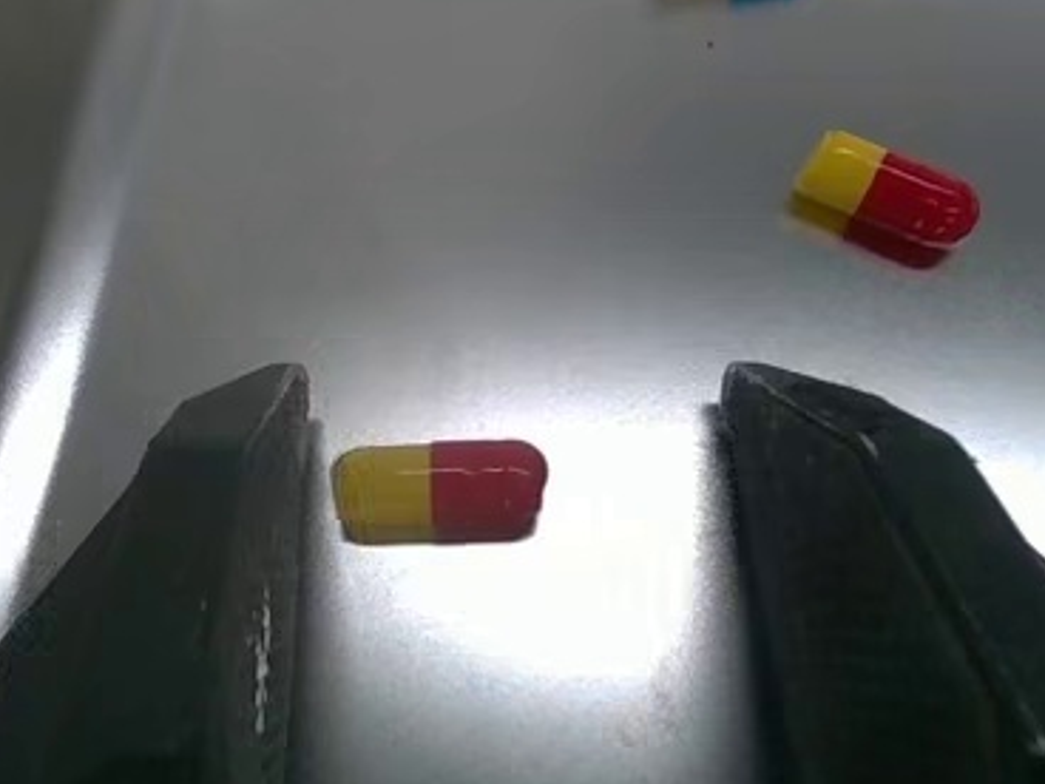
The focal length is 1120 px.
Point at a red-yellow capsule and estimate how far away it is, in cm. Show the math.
Location: (455, 490)
Edge pixels: (333, 491), (540, 491)
Apparent size = 540 - 333 = 207 px
Real size ≈ 1.8 cm
Depth = focal length × real size / apparent size = 1120 × 1.8 / 207 = 9.7 cm
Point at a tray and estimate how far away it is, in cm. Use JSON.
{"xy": [228, 29], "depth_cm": 13.2}
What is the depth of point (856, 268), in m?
0.11
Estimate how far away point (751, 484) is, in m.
0.10
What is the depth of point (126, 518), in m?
0.08
